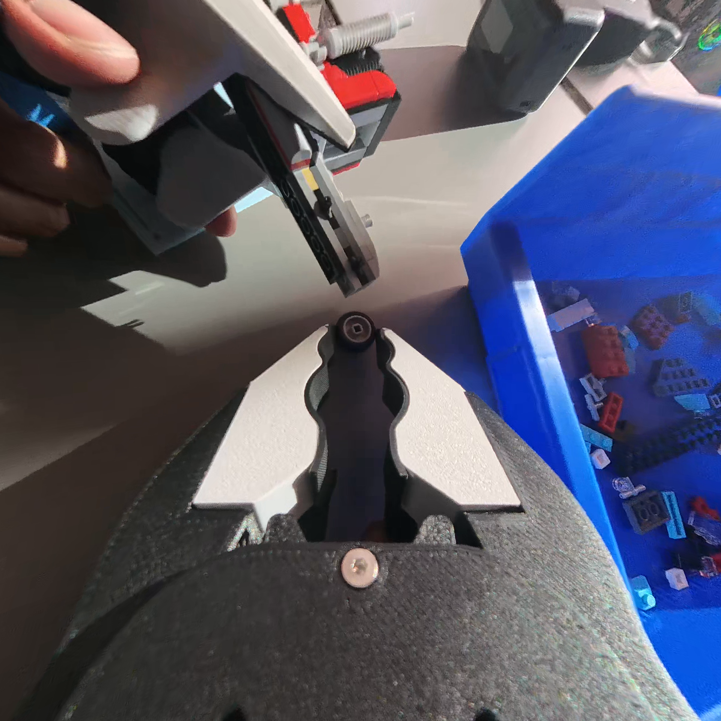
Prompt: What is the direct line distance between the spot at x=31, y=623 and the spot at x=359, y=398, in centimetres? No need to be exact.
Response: Best guess: 15 cm.

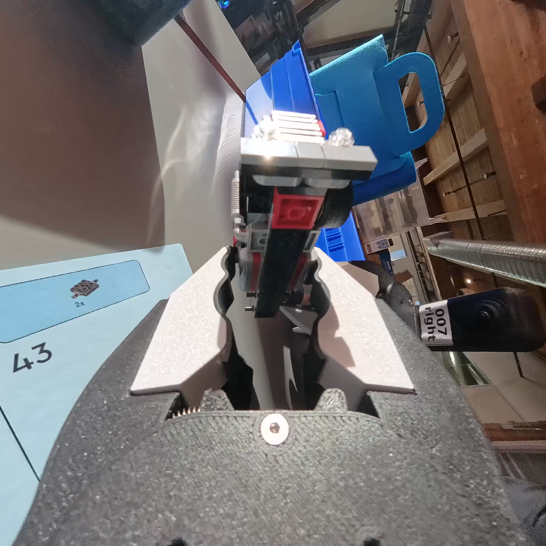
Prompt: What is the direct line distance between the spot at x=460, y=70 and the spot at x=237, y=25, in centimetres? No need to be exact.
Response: Best guess: 367 cm.

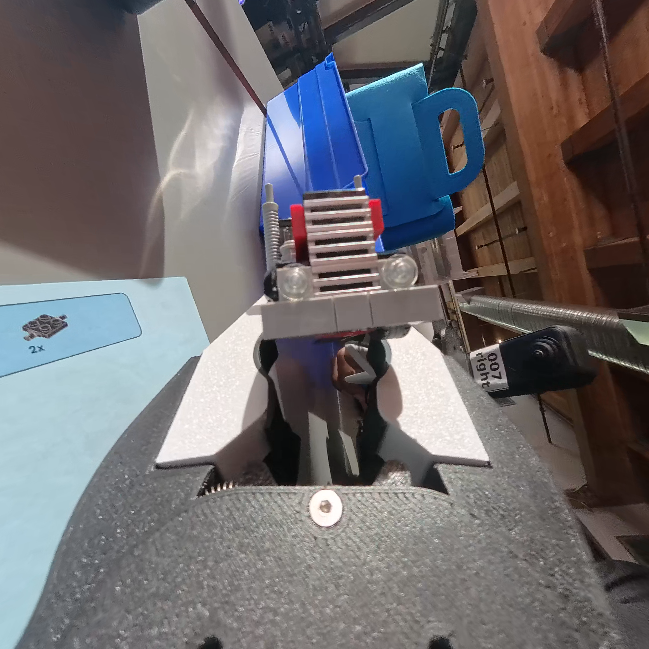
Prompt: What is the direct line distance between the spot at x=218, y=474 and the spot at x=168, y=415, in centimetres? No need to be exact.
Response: Best guess: 2 cm.

